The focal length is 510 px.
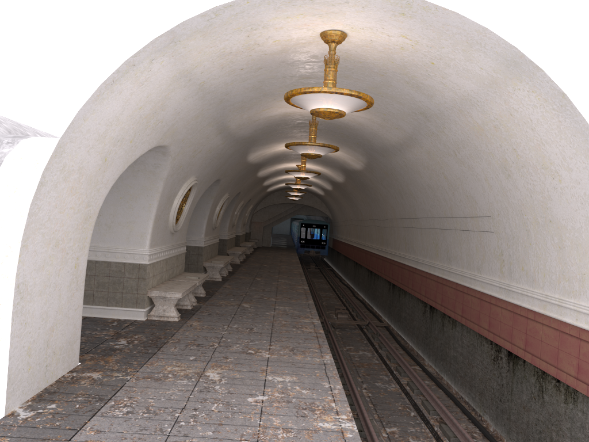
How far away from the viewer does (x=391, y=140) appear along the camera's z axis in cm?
984

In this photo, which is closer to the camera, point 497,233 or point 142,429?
point 142,429

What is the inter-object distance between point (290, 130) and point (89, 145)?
22.9 feet

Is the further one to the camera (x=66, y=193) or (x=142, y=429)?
(x=66, y=193)

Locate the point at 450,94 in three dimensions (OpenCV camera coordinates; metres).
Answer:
(1.93, -1.57, 6.31)

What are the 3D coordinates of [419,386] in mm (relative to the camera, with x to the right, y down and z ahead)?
(2258, 2985, 9206)

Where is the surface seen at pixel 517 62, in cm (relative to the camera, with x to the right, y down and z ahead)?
(207, -147, 475)

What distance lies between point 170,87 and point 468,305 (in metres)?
6.14

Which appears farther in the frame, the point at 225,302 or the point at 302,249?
the point at 302,249

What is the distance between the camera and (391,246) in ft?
50.5

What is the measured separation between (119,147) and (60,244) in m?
1.30

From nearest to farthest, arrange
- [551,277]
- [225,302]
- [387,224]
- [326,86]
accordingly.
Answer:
[326,86] < [551,277] < [225,302] < [387,224]

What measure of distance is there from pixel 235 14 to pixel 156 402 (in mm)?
3841

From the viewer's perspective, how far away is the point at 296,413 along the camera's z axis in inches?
198

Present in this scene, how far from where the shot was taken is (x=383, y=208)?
1543cm

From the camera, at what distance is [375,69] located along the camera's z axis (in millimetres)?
6682

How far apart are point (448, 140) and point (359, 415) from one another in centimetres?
431

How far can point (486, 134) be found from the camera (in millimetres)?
6476

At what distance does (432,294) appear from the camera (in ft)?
36.0

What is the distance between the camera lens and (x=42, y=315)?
16.6 feet

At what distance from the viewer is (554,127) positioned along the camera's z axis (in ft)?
16.6

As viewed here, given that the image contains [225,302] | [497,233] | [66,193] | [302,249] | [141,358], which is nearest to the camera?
[66,193]

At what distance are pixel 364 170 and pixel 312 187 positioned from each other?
14119 mm
